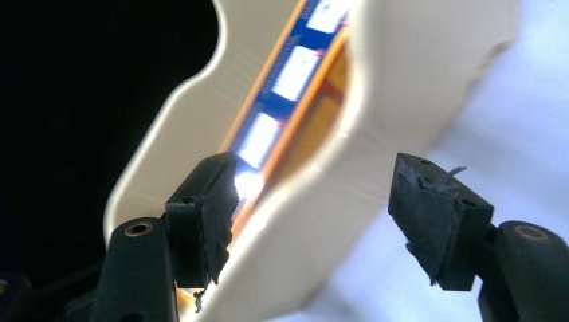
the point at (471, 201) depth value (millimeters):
68
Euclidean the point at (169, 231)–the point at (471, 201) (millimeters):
70
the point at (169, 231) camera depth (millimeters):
67
